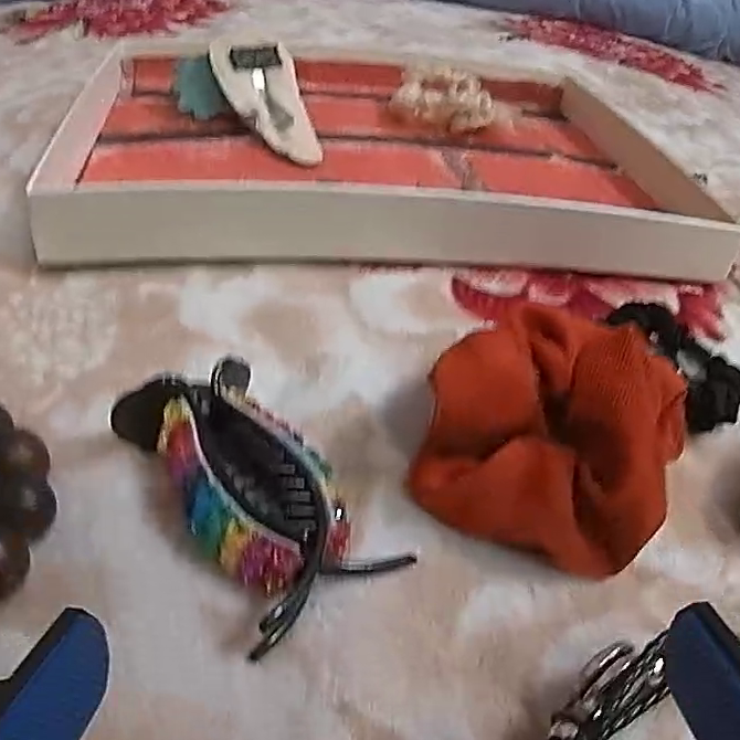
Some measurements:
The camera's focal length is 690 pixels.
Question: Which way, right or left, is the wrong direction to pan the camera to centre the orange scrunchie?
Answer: left

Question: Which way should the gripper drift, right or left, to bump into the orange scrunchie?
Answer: right

